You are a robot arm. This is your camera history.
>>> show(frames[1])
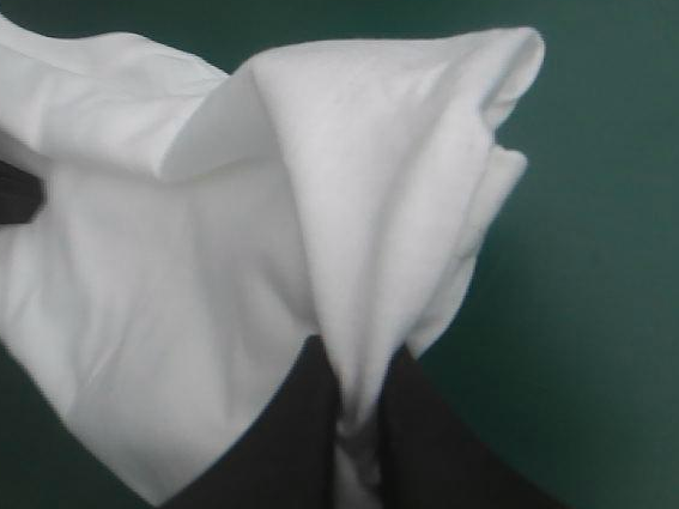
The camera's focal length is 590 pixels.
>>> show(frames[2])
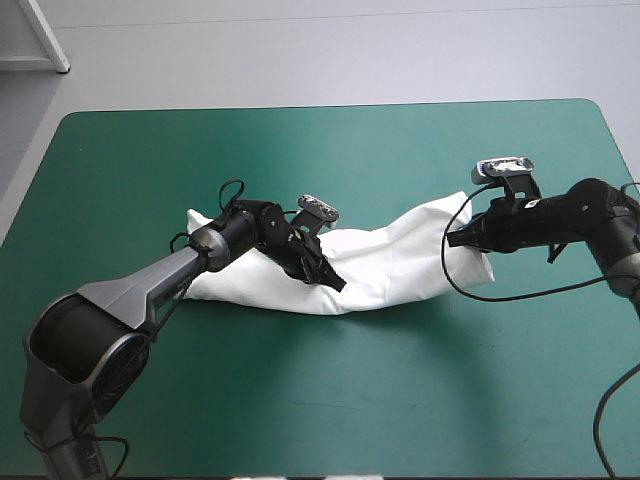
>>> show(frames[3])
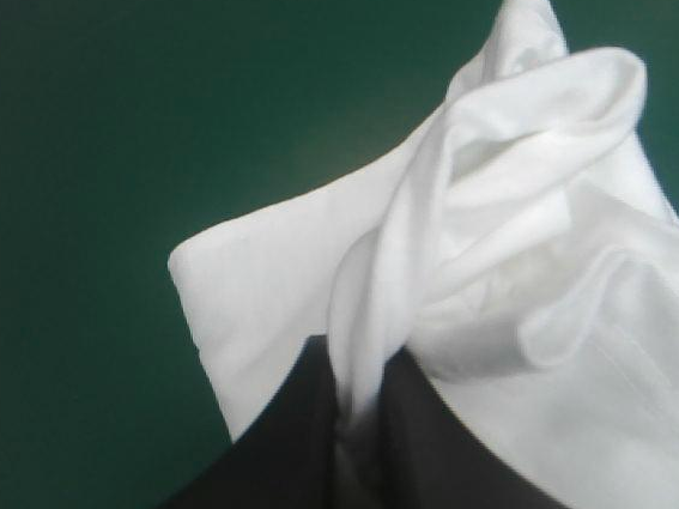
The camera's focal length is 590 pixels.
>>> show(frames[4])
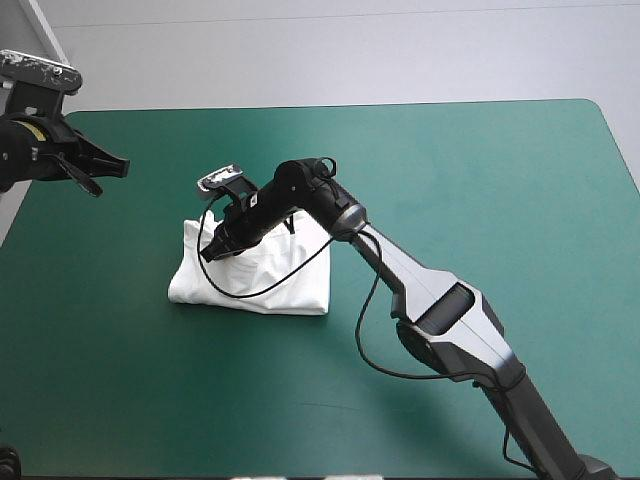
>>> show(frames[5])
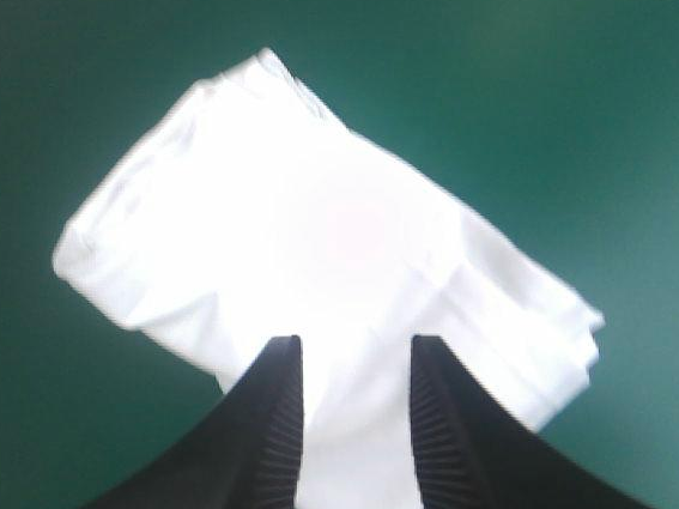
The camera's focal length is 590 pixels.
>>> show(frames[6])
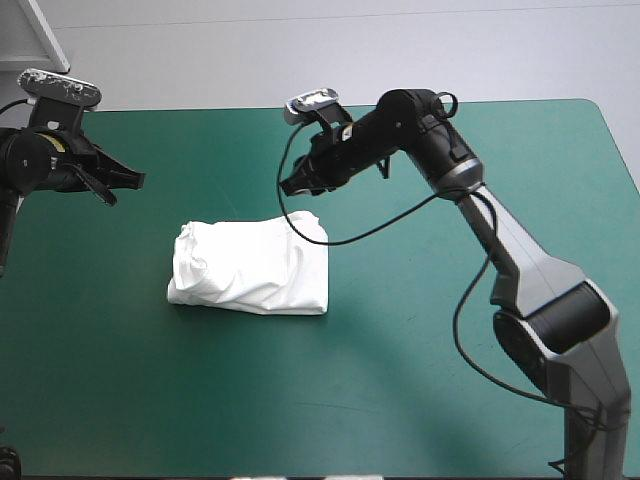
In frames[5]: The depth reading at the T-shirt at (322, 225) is 0.343 m.
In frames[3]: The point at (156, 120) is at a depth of 0.262 m.
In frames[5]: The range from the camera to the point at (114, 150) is 0.419 m.
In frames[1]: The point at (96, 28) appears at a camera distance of 0.314 m.
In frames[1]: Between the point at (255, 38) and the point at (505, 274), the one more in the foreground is the point at (505, 274).
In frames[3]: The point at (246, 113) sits 0.242 m from the camera.
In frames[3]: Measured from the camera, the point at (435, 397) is 0.093 m away.
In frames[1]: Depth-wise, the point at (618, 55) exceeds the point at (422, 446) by 0.156 m.
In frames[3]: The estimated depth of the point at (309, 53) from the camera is 0.235 m.
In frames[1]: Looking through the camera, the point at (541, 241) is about 0.237 m away.
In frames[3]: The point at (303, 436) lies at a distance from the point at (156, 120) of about 0.212 m.
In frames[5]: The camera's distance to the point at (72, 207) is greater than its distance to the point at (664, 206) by 0.126 m.
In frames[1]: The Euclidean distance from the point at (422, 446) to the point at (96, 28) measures 0.310 m.
